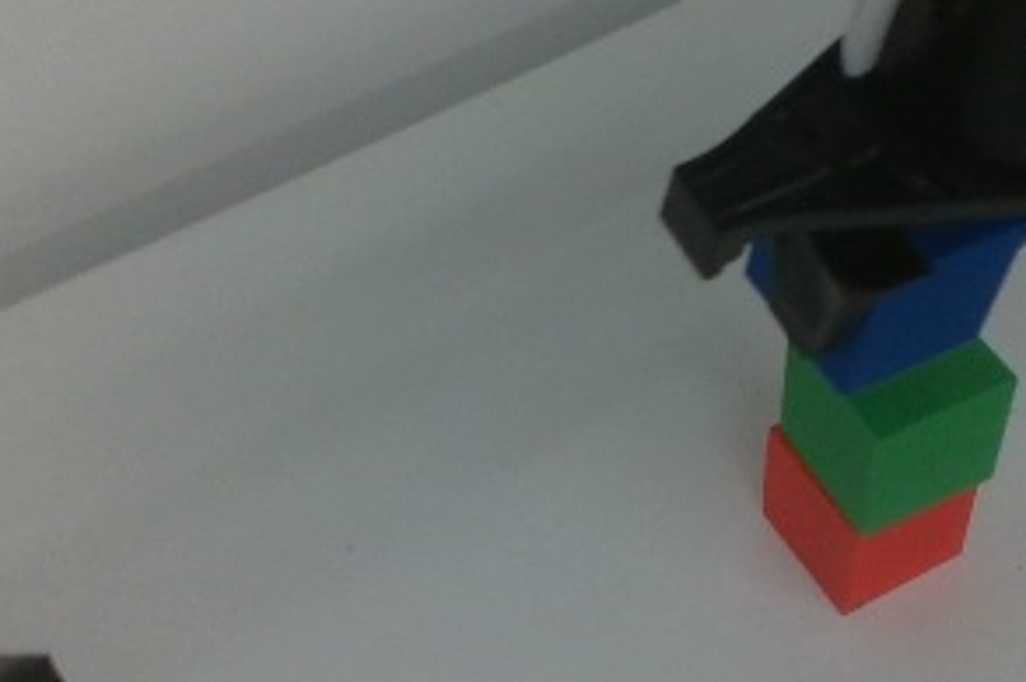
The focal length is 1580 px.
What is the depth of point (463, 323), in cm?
61.5
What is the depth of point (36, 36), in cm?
63.4
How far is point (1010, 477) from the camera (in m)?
0.555
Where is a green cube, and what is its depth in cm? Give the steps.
Pixel: (898, 442)
Opposite edges: (797, 445), (1003, 434)
Size in pixels = √((1003 - 797)² + (445 - 434)²) = 206 px
True size ≈ 6.2 cm
Distance = focal length · true size / size in pixels = 1580 · 6.2 / 206 = 47.6 cm
